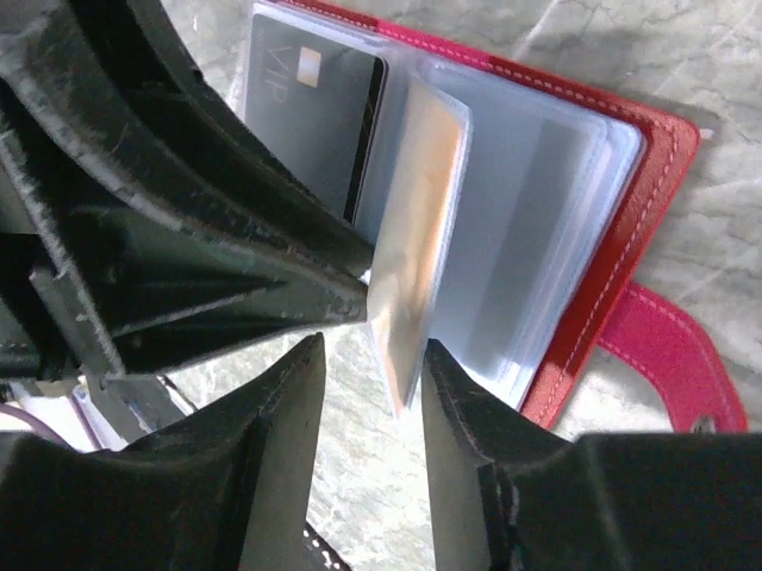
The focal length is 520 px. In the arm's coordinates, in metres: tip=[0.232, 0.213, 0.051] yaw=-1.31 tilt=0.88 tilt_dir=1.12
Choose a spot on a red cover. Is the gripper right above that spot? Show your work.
Red cover: pixel (691, 395)
Where the gripper would land: (384, 341)
Gap right in the picture ≈ 0.075 m
Gap up in the picture ≈ -0.002 m
Picture right, in the arm's axes = (cos(yaw), sin(yaw)) = (cos(-1.31), sin(-1.31)) = (0.258, -0.966)
Picture up, in the arm's axes = (-sin(yaw), cos(yaw)) = (0.966, 0.258)
Move = gap right × picture right + gap up × picture up = 0.075 × (0.258, -0.966) + (-0.002) × (0.966, 0.258) = (0.017, -0.073) m
Target = tip + move = (0.232, 0.213) + (0.017, -0.073) = (0.249, 0.140) m
Distance to move = √(0.017² + (-0.073)²) = 0.075 m
Lined up (within 0.02 m)? 0.075 ≥ 0.02, so no
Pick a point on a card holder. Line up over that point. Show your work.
Card holder: pixel (547, 244)
Where the gripper would land: (384, 341)
Gap right in the picture ≈ 0.035 m
Gap up in the picture ≈ 0.031 m
Picture right, in the arm's axes = (cos(yaw), sin(yaw)) = (cos(-1.31), sin(-1.31)) = (0.258, -0.966)
Picture up, in the arm's axes = (-sin(yaw), cos(yaw)) = (0.966, 0.258)
Move = gap right × picture right + gap up × picture up = 0.035 × (0.258, -0.966) + 0.031 × (0.966, 0.258) = (0.039, -0.026) m
Target = tip + move = (0.232, 0.213) + (0.039, -0.026) = (0.271, 0.187) m
Distance to move = √(0.039² + (-0.026)²) = 0.047 m
Already lined up (within 0.02 m)? 0.047 ≥ 0.02, so no
